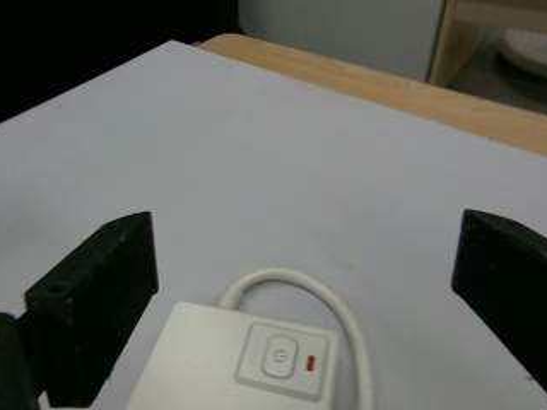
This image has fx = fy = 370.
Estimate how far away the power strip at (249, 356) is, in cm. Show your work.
Real size ≈ 8.6 cm
Endpoints: (151, 356), (337, 356)
Size in pixels = 337 − 151 = 186 px
Depth = focal length × real size / size in pixels = 370 × 8.6 / 186 = 17.1 cm
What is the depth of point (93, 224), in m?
0.271
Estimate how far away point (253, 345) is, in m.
0.171
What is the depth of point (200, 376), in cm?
16.5
